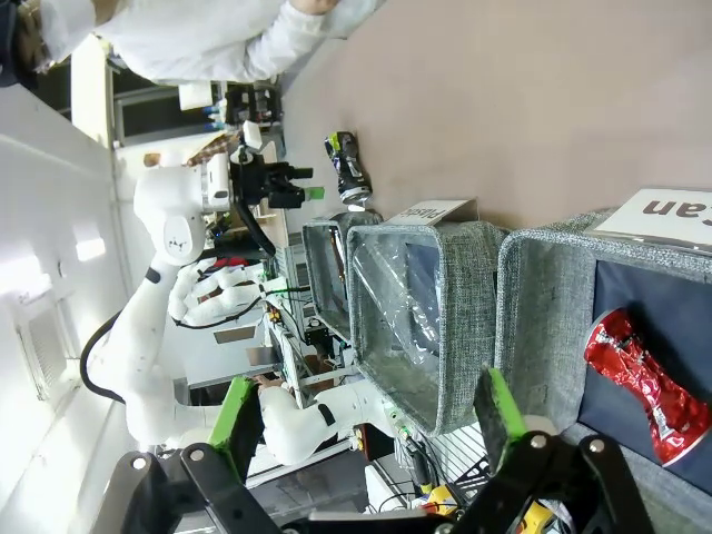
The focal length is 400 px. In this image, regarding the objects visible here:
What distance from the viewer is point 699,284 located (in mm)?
202

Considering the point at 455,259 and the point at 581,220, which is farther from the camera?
the point at 455,259

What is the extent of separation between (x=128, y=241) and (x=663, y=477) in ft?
19.312

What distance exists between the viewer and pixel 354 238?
61.1 cm

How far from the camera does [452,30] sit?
1.308 feet

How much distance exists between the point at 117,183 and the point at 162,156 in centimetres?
84.2

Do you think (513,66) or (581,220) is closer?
(581,220)

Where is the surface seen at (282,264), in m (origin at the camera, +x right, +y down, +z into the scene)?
(-0.437, -0.056, 2.326)

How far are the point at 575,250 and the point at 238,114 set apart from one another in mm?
4745

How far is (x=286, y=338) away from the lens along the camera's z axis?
2.332 m

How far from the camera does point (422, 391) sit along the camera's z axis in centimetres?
51.3

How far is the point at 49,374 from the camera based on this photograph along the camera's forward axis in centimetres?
219.4

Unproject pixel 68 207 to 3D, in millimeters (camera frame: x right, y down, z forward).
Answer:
(-2830, -651, 3208)

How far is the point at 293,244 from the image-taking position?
7.408ft

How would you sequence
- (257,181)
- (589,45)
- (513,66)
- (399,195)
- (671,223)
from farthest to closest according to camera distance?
(257,181) > (399,195) > (513,66) > (589,45) > (671,223)

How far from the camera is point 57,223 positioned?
9.497 feet

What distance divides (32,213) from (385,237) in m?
3.188

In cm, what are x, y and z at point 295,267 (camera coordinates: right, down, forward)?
(-34.6, -3.6, 224.8)

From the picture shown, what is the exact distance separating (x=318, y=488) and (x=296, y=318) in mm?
2151

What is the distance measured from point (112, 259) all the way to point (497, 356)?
5.226 meters

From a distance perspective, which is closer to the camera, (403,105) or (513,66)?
(513,66)

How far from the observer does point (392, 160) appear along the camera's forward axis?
60.7 centimetres

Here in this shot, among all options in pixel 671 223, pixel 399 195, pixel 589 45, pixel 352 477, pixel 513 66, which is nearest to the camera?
pixel 671 223
